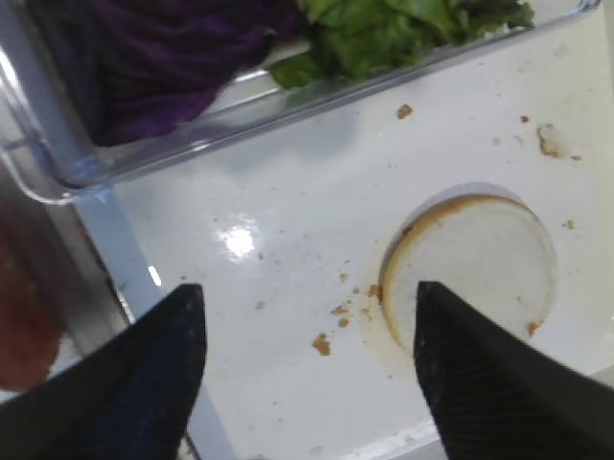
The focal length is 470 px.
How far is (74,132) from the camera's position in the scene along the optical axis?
168 millimetres

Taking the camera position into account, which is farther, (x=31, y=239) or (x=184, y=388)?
(x=31, y=239)

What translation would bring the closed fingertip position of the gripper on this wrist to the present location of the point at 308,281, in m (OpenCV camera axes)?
(-0.001, 0.006, 0.099)

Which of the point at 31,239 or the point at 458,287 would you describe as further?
the point at 458,287

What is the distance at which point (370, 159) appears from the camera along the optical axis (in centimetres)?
21.0

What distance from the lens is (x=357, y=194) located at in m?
0.214

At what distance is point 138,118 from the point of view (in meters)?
0.174

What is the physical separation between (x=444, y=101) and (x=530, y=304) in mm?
120

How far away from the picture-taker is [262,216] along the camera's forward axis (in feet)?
0.680

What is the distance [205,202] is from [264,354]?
8.0 cm

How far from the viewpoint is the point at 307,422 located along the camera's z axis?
24.1 centimetres

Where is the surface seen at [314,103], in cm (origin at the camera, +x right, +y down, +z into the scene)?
(0.3, -4.4, 19.7)

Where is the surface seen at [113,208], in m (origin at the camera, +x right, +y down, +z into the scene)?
(-0.079, 0.000, 0.192)

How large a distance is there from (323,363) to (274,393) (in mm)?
28

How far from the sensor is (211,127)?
0.623 feet

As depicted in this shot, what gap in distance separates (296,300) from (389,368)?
0.064 meters

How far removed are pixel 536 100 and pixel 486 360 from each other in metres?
0.175

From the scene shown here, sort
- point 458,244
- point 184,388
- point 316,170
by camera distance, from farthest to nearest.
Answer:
point 458,244
point 316,170
point 184,388

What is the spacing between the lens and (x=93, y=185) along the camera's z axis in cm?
14.7

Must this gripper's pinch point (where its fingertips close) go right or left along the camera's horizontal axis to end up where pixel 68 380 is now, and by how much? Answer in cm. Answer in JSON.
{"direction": "left", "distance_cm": 3.8}

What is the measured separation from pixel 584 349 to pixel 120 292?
0.246 metres

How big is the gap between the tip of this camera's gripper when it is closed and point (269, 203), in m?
0.092

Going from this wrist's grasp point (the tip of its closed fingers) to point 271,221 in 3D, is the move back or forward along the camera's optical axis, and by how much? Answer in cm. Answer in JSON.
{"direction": "forward", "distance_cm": 8.8}

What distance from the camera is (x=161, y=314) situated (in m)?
0.098

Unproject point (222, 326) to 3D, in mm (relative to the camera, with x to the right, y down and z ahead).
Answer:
(-40, 55, 218)

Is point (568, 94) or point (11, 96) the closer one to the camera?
point (11, 96)

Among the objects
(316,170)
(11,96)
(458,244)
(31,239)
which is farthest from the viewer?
(458,244)
